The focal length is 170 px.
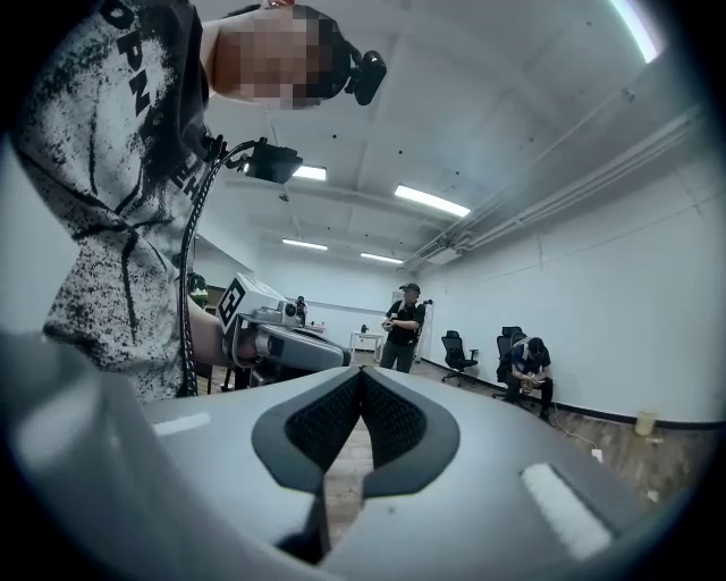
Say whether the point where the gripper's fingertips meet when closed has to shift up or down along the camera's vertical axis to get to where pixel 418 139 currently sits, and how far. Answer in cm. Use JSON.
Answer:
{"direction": "up", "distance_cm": 224.4}

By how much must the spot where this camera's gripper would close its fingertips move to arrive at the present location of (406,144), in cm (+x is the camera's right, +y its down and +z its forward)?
(66.1, -222.7, 209.5)

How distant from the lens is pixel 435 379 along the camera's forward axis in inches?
128.10

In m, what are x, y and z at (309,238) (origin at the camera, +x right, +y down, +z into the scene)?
(-1.671, -1.303, 4.834)

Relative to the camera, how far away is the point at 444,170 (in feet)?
8.355

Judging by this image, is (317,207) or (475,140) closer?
(475,140)

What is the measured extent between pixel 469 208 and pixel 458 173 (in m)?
0.856

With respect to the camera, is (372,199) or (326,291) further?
(326,291)

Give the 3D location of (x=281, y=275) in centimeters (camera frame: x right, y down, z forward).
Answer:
(-285.1, -25.2, 546.0)

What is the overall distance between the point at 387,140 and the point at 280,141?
5.773ft

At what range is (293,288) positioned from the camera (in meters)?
5.506

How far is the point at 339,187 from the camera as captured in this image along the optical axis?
310.1cm

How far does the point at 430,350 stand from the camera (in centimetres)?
492.7

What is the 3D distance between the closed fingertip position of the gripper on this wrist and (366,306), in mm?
6023

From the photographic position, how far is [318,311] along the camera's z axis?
5650 millimetres

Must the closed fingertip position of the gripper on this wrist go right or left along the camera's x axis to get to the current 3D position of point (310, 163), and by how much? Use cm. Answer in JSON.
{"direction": "left", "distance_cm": 100.9}

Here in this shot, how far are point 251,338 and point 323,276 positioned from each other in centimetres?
580.3

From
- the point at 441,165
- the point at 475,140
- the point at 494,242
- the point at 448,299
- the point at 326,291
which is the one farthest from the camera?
the point at 326,291

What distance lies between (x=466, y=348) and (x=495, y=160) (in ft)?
12.685

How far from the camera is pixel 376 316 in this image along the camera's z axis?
6122 mm

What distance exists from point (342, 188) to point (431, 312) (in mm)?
4428

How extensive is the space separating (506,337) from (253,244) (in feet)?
21.984

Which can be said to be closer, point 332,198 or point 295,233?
point 332,198

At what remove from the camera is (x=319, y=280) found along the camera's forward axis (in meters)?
5.771

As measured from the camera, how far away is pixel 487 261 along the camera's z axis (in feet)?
10.851

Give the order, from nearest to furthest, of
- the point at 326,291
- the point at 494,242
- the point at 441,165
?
the point at 441,165
the point at 494,242
the point at 326,291

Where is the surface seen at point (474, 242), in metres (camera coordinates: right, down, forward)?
(2.238, -0.823, 3.069)
